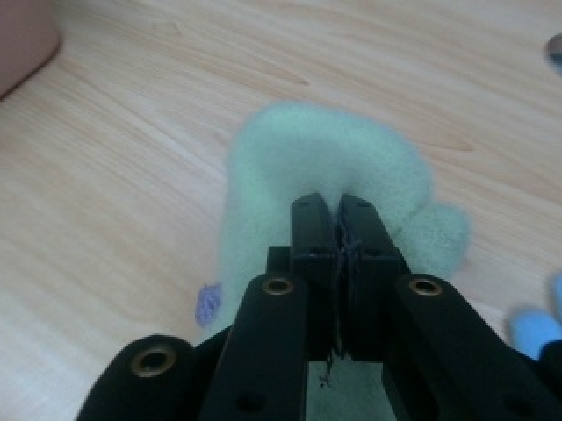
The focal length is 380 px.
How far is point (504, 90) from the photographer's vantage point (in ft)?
0.716

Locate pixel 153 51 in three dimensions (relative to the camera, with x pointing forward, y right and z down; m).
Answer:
(0.238, -0.079, -0.099)

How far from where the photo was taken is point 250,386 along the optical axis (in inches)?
1.87

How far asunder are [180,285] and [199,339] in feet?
0.085

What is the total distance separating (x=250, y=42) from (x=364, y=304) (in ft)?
0.691

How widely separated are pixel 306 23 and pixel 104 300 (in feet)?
0.666

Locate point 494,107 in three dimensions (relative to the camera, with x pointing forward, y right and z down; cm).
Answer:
(21.2, 12.1, -5.8)

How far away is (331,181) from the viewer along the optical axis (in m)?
0.142

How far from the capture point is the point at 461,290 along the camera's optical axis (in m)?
0.165

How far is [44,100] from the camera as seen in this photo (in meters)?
0.221

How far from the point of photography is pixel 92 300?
0.547 feet

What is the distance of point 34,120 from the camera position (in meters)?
0.214

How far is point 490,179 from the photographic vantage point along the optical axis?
19.0cm

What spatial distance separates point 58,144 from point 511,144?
243 millimetres

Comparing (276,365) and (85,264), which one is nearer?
(276,365)

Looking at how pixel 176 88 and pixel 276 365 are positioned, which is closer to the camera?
pixel 276 365

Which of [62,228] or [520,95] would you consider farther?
[520,95]
